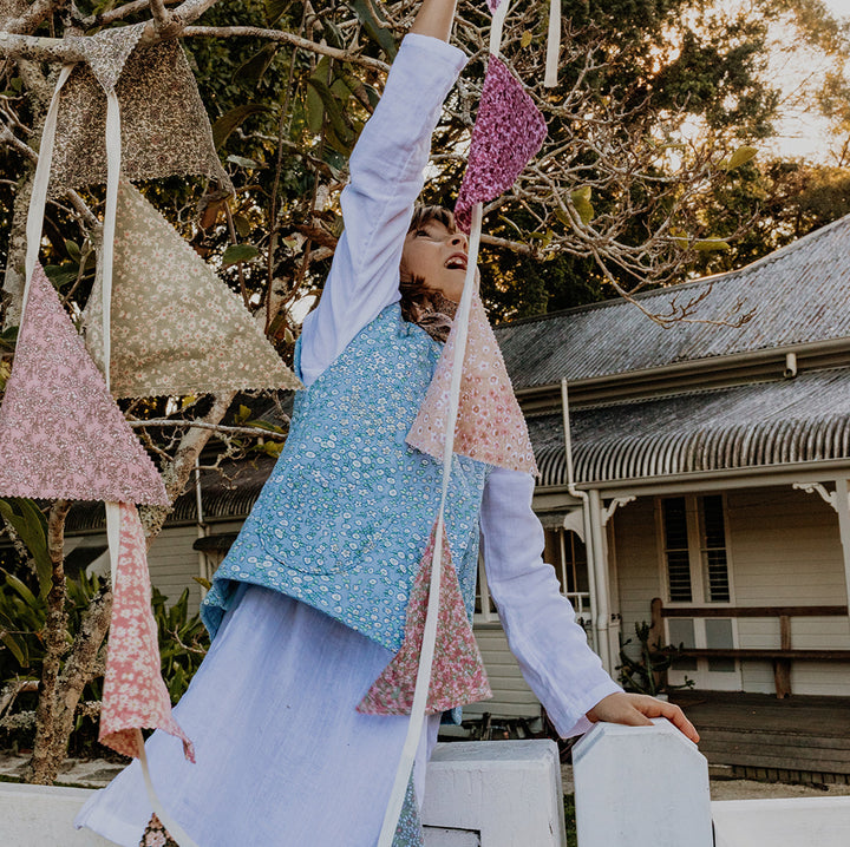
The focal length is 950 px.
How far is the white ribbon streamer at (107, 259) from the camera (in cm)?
113.8
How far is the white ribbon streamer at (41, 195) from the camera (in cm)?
117.8
